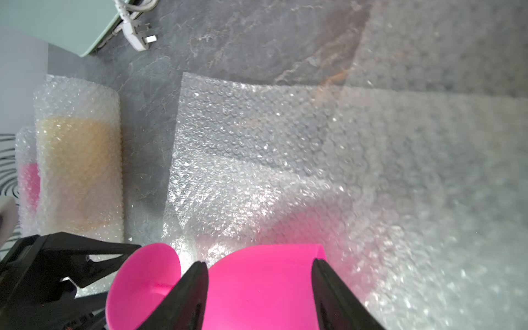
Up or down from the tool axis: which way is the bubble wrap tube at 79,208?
down

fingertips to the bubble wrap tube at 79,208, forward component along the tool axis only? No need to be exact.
0.16 m

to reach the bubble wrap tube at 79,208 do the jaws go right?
no

